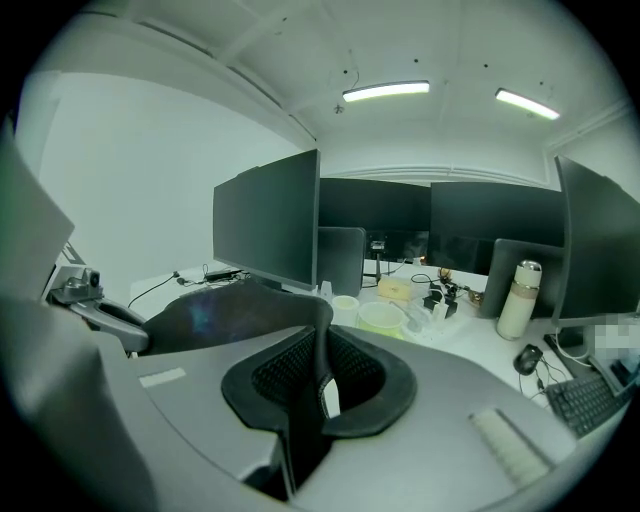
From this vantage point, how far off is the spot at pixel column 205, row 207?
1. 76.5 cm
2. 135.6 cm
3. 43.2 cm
2
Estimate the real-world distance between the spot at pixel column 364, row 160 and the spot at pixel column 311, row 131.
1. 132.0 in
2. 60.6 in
2
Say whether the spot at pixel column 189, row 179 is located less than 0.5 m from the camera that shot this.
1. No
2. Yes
1
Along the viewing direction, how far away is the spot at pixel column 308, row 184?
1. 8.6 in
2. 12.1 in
2
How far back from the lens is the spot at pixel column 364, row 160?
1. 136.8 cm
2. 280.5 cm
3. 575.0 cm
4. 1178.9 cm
2
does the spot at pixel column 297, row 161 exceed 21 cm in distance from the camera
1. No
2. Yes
2
